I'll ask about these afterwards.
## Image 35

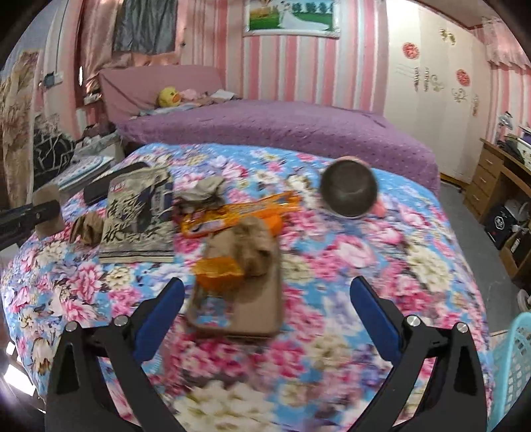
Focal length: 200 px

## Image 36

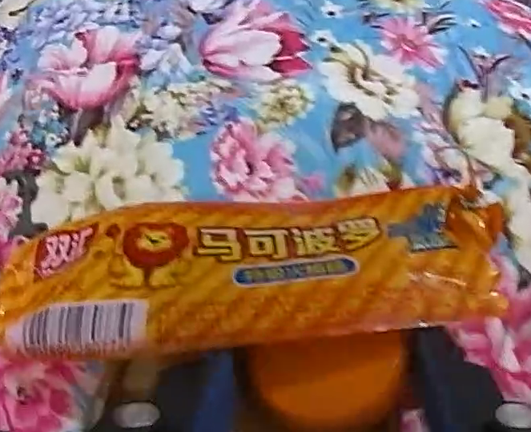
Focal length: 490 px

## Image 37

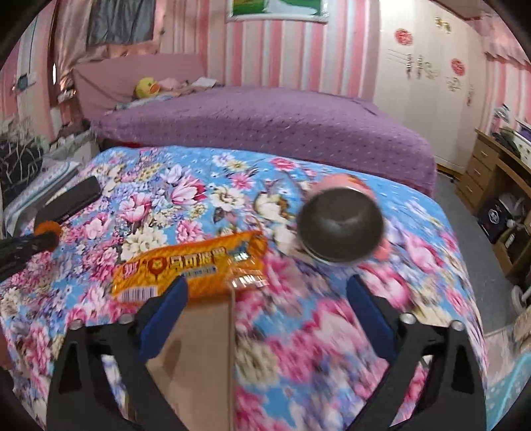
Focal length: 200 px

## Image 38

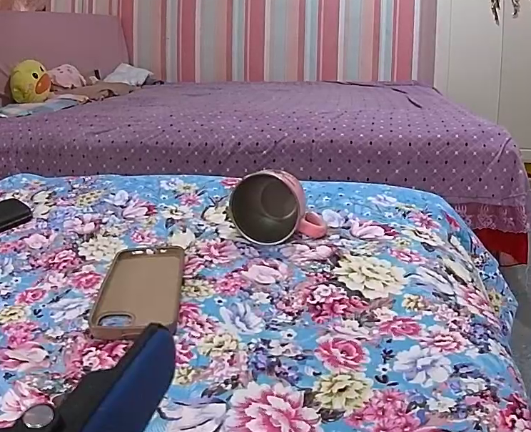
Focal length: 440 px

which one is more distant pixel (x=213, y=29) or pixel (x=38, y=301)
pixel (x=213, y=29)
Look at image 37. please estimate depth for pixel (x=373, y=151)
approx. 28.6 in
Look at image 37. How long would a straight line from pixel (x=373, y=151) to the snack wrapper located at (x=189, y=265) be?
approx. 32.2 in
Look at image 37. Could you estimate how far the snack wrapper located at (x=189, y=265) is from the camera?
approx. 6.4 in
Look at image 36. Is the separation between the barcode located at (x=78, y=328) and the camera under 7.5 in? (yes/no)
yes
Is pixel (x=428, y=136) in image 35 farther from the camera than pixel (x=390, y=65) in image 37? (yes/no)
yes
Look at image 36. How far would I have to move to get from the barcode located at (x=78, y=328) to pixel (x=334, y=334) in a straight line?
approx. 2.4 in
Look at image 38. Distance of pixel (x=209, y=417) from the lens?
approx. 9.8 in
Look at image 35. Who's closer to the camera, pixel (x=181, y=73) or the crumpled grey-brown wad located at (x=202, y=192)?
the crumpled grey-brown wad located at (x=202, y=192)
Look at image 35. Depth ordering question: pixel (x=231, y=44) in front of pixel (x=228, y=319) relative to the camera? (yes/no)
no
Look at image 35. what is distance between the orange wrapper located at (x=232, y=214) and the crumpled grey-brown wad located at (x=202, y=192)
approx. 1.7 in
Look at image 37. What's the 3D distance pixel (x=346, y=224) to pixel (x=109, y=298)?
approx. 9.4 in
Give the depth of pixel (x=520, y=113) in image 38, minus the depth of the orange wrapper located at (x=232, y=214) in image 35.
78.1 in
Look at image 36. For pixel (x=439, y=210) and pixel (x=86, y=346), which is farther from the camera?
pixel (x=439, y=210)
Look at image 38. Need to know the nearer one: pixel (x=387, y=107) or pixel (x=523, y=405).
pixel (x=523, y=405)
